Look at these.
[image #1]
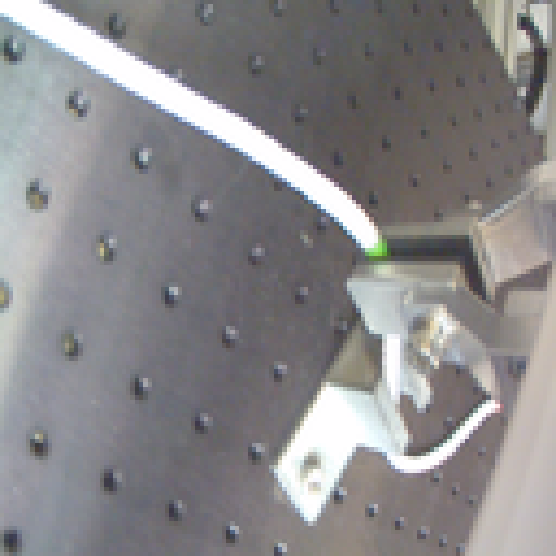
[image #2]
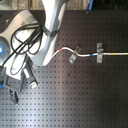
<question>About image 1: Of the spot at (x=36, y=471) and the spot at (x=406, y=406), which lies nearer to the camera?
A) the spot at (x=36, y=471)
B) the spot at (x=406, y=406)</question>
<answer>A) the spot at (x=36, y=471)</answer>
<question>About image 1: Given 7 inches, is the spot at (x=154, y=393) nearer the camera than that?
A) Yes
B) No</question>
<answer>A) Yes</answer>
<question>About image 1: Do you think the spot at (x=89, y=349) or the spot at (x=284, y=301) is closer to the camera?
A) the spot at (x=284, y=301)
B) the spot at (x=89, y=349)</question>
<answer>B) the spot at (x=89, y=349)</answer>
